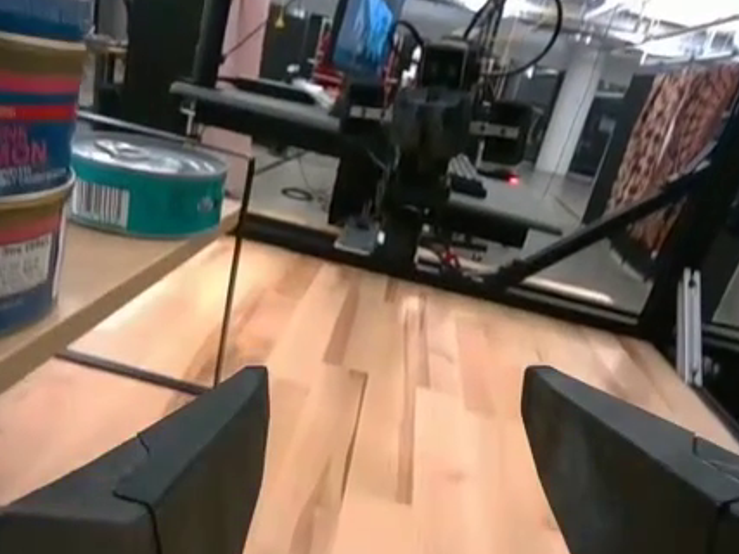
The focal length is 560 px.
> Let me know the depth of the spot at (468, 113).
0.55 metres
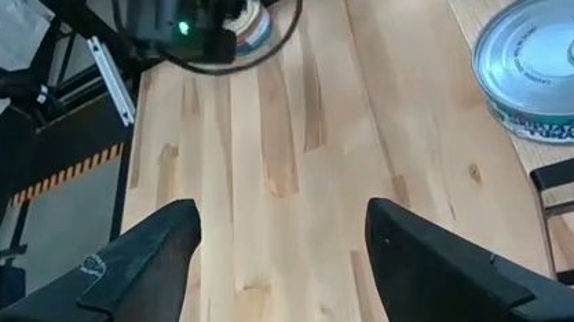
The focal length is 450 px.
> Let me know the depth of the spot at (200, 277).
0.51 metres
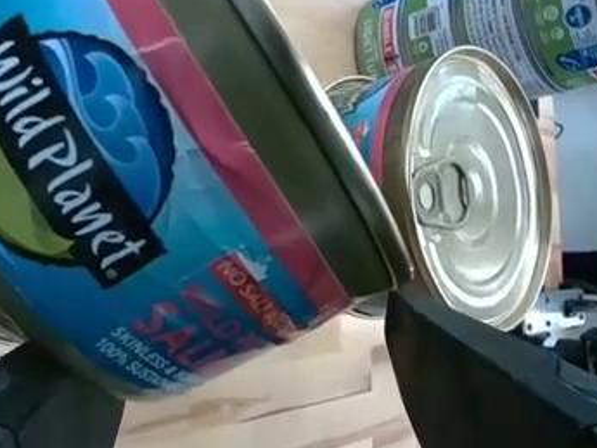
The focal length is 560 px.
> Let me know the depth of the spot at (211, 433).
0.43 metres
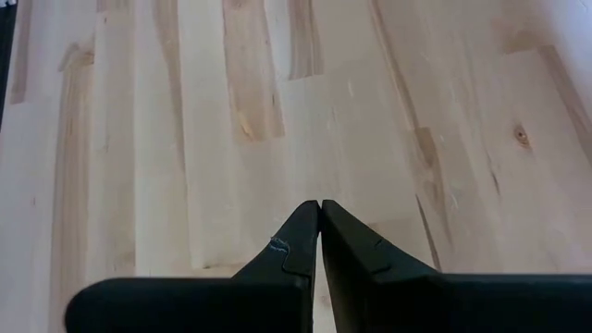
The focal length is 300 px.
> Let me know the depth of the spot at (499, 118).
0.22 metres
